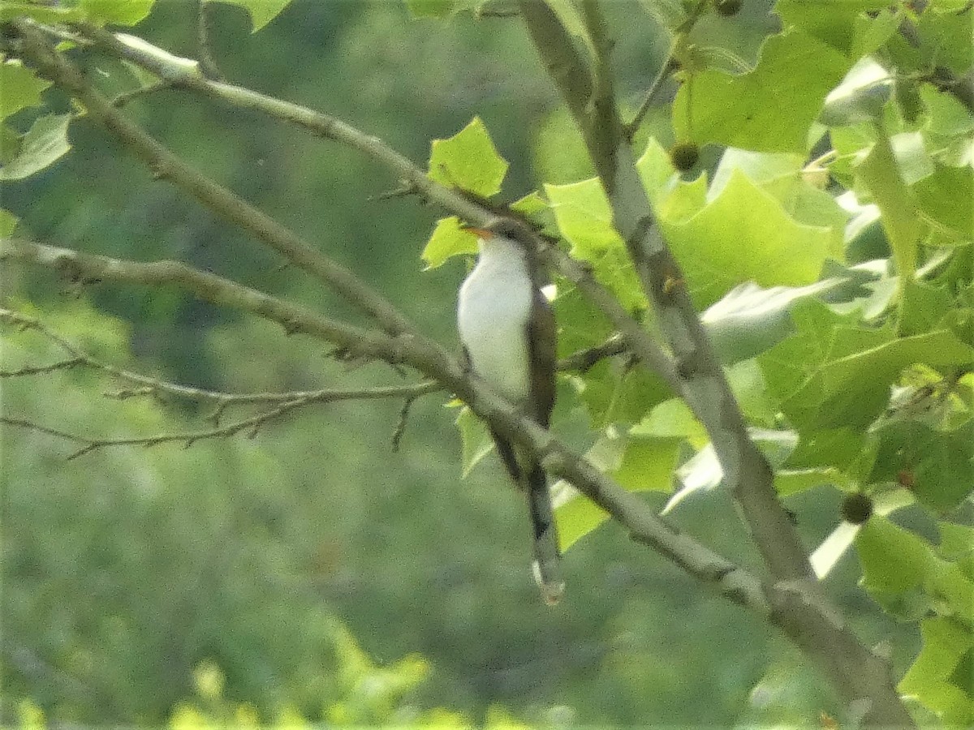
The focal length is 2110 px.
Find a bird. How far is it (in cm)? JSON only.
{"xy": [515, 367], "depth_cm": 141.3}
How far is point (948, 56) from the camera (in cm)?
95.2
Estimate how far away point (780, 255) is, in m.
0.93
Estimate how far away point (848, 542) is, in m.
0.94
